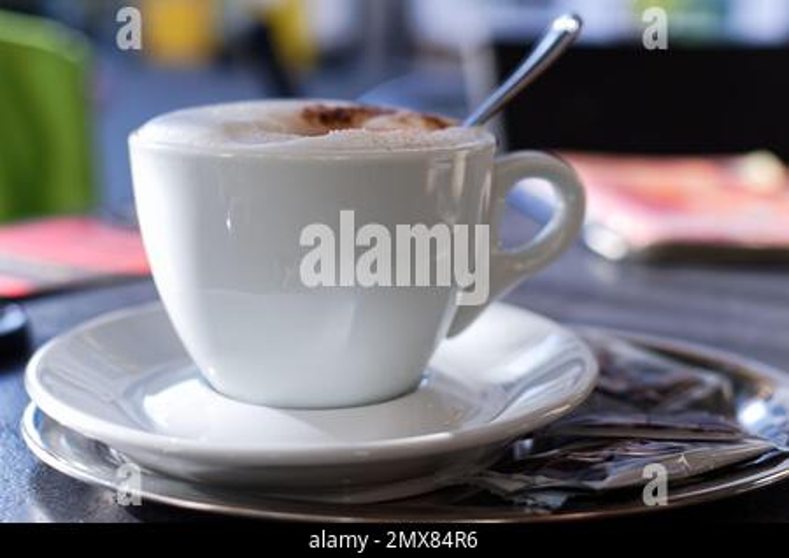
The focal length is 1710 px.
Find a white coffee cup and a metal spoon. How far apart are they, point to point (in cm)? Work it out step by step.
White coffee cup: at (260, 257), depth ~ 42.5 cm
Metal spoon: at (530, 67), depth ~ 48.1 cm
Offset in the image plane ~ 9.0 cm
Depth offset = 48.1 - 42.5 = 5.6 cm
Straight-line distance = sqrt(offset in the image plane**2 + depth offset**2) = sqrt(9.0**2 + 5.6**2) = 10.6 cm
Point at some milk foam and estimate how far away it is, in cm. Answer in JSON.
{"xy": [298, 128], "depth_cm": 44.7}
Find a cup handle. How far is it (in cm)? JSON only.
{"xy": [544, 239], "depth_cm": 49.4}
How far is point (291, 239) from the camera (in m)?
0.42
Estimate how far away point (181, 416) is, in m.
0.43
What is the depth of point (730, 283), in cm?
64.2
